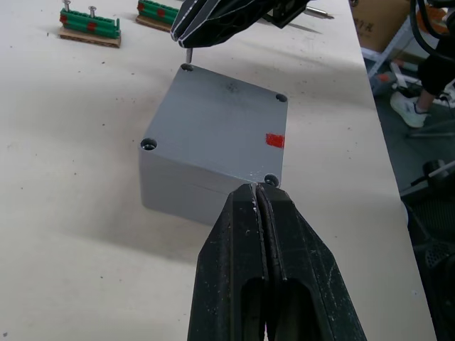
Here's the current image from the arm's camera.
Say the depth of the grey box seen at (178, 192). Use inches. Answer: 6.0 inches
Looking at the grey box seen at (178, 192), how wide is it? Use inches. Answer: 2.8 inches
